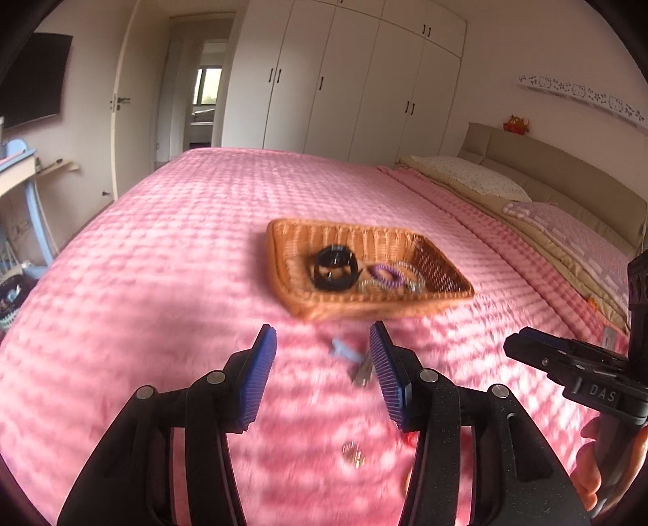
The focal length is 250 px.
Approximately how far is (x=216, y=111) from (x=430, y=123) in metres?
2.073

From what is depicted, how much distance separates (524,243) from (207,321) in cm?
100.8

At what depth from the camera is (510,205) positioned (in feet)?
2.647

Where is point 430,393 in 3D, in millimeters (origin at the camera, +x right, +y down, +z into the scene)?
(34, 40, 68)

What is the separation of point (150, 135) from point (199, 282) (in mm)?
2845

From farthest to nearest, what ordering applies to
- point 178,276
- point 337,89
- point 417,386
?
point 337,89 > point 178,276 > point 417,386

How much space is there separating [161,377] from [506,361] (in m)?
0.445

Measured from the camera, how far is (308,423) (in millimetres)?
187

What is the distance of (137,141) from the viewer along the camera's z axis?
5.564 ft

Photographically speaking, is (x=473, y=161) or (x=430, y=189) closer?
(x=430, y=189)

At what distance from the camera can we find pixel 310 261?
393 mm

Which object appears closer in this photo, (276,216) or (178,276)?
(178,276)

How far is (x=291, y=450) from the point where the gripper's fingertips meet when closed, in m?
0.121

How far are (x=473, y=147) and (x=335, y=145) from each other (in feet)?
3.836

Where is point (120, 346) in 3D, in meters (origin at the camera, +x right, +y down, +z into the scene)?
(-0.218, 0.084, 0.190)

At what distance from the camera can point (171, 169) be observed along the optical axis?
734 mm

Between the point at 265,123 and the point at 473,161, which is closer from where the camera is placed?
the point at 473,161

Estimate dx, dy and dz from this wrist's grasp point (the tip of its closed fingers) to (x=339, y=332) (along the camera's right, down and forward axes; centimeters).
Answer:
(1.9, 4.2, 16.0)

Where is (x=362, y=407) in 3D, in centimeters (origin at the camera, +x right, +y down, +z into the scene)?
(3.7, 13.4, 21.0)

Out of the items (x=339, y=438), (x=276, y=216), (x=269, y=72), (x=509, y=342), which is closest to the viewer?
(x=509, y=342)

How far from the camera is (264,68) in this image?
1.448 m

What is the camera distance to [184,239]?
37.8 cm

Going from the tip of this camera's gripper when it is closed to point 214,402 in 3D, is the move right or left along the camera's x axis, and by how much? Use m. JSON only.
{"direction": "left", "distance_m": 0.035}

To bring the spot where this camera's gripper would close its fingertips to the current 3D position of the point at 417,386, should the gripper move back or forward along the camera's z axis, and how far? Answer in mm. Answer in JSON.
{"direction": "back", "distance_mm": 58}

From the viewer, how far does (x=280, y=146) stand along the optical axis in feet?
6.220

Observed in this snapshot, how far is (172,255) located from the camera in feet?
1.100

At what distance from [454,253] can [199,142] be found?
4.616 metres
